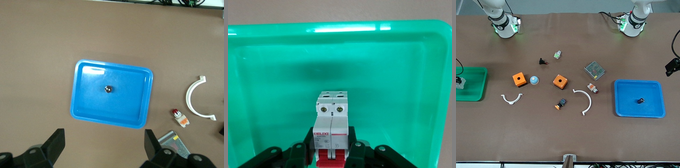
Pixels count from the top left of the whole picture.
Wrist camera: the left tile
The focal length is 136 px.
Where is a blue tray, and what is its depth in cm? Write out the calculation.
Position in the image: (78, 111)
Opposite edges: (72, 88), (149, 99)
Size in the image = sqrt((149 - 72)^2 + (99 - 88)^2) = 78 px
Actual size: about 33.7 cm
Depth = focal length * actual size / size in the image = 136 * 33.7 / 78 = 58.8 cm
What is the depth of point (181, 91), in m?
0.600
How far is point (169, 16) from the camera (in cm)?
58.7
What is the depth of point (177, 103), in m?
0.604
